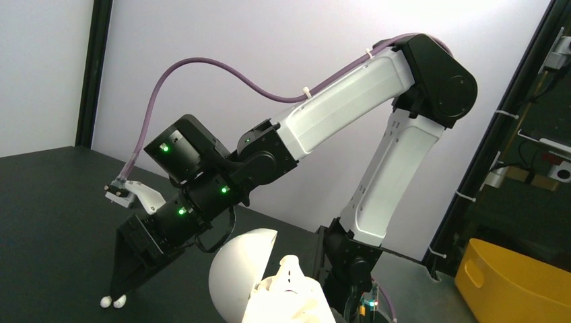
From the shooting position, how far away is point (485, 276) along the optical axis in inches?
22.66

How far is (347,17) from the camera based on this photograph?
661 millimetres

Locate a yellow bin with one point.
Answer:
(518, 283)

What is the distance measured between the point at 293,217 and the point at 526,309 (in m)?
0.50

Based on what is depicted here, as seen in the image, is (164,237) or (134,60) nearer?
(164,237)

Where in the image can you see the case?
[285, 303]

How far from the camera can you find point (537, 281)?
0.67 meters

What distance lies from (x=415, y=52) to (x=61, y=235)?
22.38 inches

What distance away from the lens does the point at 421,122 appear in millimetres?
359

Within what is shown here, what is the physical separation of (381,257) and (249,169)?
518 mm

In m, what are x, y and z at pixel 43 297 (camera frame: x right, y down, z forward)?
(-0.293, 0.160, 0.347)

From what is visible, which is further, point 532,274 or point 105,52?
point 105,52

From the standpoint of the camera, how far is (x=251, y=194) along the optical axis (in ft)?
2.58

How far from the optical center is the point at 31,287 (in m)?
0.35

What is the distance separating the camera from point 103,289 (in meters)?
0.38

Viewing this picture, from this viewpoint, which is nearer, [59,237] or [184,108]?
[59,237]

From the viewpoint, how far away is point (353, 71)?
0.35 meters

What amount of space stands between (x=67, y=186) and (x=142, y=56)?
1.218 feet

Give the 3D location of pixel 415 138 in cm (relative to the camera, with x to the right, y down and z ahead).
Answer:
(16.1, -3.1, 36.8)
